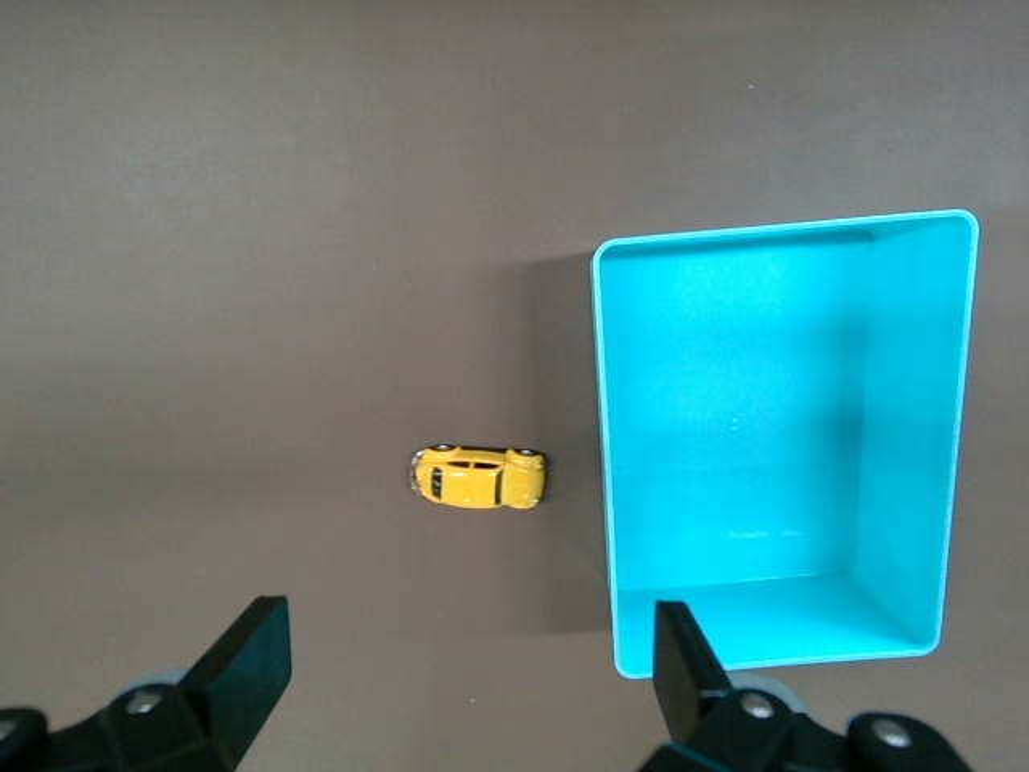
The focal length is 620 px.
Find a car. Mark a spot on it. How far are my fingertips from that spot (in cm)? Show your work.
Where the fingertips would meet: at (477, 615), depth ~ 16.4 cm
Car: at (478, 478), depth ~ 49.5 cm
Ahead = object depth - fingertip depth = 49.5 - 16.4 = 33.1 cm
Right of the fingertips ~ -2.1 cm
Down from the fingertips ~ 1.2 cm
Distance = sqrt(ahead**2 + right**2 + down**2) = sqrt(33.1**2 + (-2.1)**2 + 1.2**2) = 33.2 cm
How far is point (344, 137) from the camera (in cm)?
46.9
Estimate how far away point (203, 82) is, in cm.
46.0
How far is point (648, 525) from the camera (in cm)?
53.8
